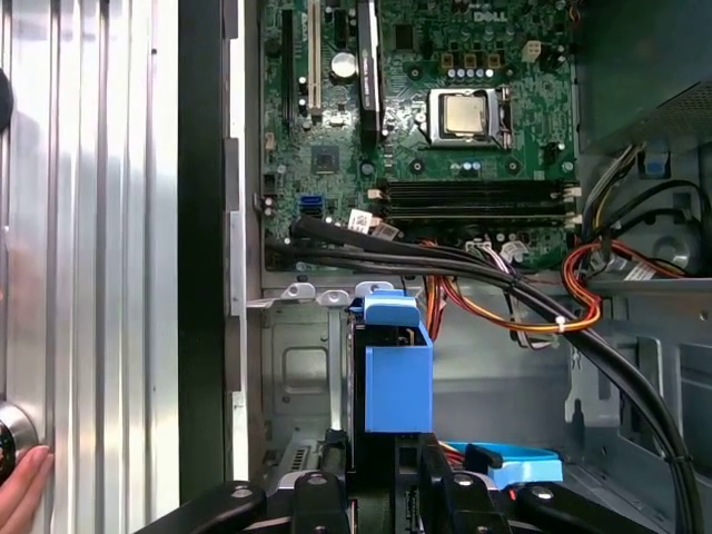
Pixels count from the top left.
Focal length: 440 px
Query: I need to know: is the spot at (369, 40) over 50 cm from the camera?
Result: no
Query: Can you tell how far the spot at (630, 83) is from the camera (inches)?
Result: From the viewpoint of this photo, the spot at (630, 83) is 11.3 in away.
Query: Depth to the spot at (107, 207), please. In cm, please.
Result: The spot at (107, 207) is at a depth of 35.4 cm.
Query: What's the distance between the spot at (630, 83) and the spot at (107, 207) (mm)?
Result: The 3D distance between the spot at (630, 83) and the spot at (107, 207) comes to 395 mm.
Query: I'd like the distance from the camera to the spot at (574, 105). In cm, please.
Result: From the viewpoint of this photo, the spot at (574, 105) is 34.8 cm away.
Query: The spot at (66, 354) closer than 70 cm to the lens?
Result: yes
